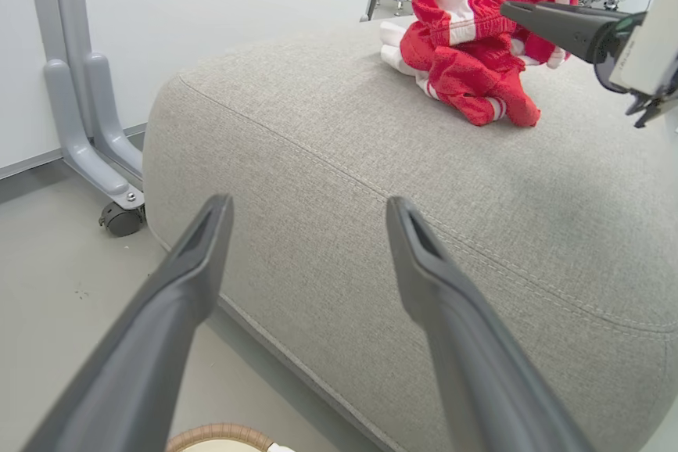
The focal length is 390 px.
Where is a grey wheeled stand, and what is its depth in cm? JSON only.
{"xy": [77, 69], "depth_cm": 63.7}
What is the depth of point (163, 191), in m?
0.438
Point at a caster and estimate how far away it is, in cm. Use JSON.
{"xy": [122, 221], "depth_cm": 63.5}
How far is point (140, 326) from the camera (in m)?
0.064
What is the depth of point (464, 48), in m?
0.344
